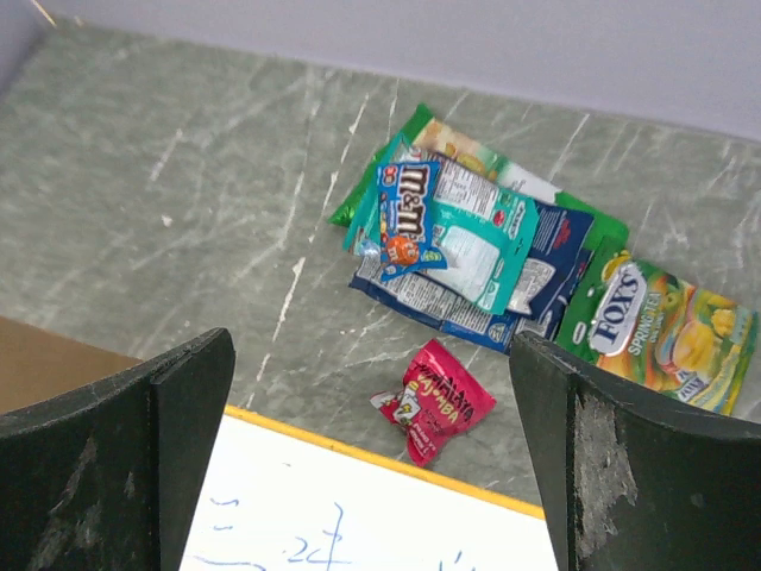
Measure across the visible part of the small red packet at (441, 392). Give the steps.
True size ≈ 8.5 cm
Edge pixels: (403, 429), (465, 370)
Size in pixels = sqrt((465 - 403)^2 + (429 - 370)^2) = 86 px
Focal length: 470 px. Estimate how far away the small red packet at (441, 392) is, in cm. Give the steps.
Depth = focal length * true size / size in pixels = 470 * 8.5 / 86 = 46.5 cm
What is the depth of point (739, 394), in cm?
44.5
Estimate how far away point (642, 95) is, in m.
0.533
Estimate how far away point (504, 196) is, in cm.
47.1
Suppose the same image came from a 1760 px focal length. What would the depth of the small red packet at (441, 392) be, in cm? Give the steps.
Depth = focal length * true size / size in pixels = 1760 * 8.5 / 86 = 174.0 cm
